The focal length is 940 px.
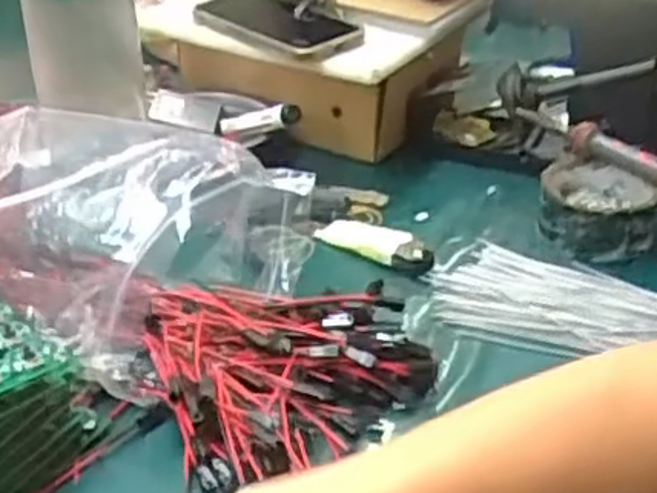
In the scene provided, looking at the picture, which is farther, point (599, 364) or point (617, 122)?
point (617, 122)

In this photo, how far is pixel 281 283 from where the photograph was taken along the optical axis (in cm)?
61.4

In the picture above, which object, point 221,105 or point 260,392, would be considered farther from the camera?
point 221,105

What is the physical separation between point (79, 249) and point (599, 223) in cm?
35.9

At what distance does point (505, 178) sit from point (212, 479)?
0.42 metres

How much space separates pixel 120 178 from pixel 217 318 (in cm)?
11.0

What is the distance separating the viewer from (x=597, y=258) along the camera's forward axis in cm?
67.7

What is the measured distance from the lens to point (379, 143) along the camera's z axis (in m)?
0.80

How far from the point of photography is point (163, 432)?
1.702ft

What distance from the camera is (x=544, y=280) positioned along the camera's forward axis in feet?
2.11

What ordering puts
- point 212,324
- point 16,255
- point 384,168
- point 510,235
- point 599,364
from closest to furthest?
point 599,364 < point 212,324 < point 16,255 < point 510,235 < point 384,168

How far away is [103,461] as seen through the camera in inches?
19.46

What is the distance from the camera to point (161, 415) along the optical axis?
1.718ft

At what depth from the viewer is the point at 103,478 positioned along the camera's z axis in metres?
0.48

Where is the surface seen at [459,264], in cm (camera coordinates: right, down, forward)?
(9.1, 1.3, 65.9)

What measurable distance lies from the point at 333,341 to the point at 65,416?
0.511 ft

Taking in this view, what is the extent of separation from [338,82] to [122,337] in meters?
0.30

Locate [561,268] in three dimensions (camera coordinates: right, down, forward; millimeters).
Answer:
(159, 15, 656)

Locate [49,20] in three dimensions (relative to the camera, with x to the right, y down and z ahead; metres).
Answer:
(-0.200, -0.162, 0.666)

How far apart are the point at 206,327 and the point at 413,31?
0.36m

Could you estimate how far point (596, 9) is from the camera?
0.79 meters

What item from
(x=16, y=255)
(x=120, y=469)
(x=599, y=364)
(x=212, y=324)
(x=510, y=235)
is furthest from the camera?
(x=510, y=235)

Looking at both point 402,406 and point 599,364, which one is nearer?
point 599,364
